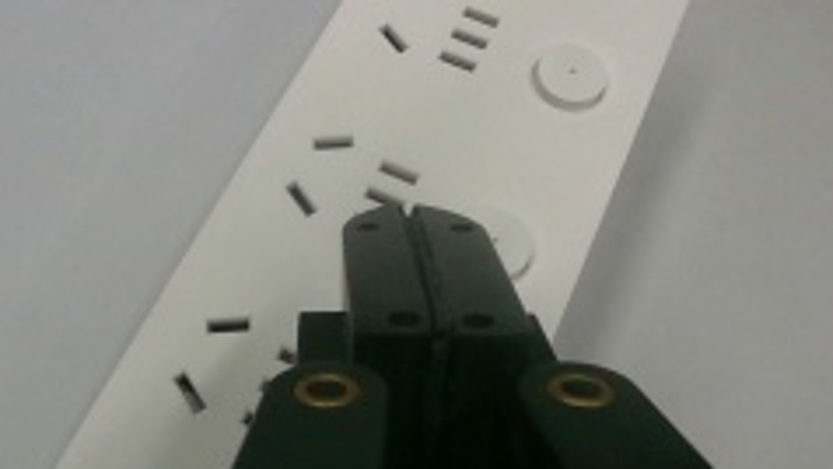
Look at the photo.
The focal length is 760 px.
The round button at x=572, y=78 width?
1.5 cm
